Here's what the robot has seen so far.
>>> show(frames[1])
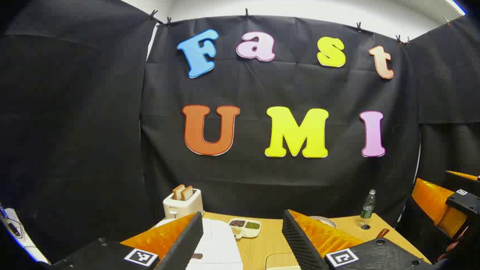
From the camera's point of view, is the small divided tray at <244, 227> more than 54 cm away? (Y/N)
Y
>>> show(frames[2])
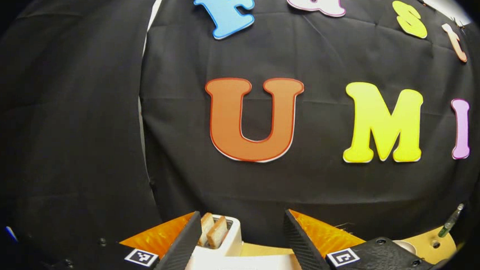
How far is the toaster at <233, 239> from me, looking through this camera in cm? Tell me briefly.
Depth: 36.8 cm.
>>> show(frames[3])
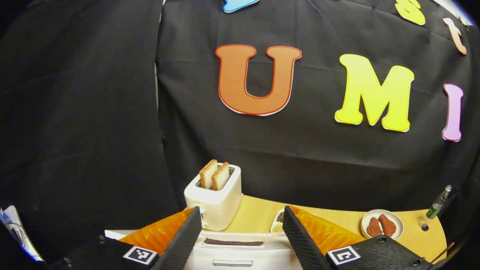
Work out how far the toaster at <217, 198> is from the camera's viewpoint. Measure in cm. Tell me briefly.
Approximately 41.3 cm.
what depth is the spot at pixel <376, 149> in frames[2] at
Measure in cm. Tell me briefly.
Approximately 44.3 cm.
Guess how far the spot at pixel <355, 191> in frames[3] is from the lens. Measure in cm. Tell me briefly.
Looks like 58.7 cm.
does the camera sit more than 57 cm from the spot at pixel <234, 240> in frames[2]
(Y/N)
N
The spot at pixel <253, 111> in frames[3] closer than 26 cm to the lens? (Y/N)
N
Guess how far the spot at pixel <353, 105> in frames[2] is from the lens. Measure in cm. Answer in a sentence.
It's about 45.6 cm away.
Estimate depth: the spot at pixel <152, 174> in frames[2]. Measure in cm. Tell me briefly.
60.0 cm, roughly.
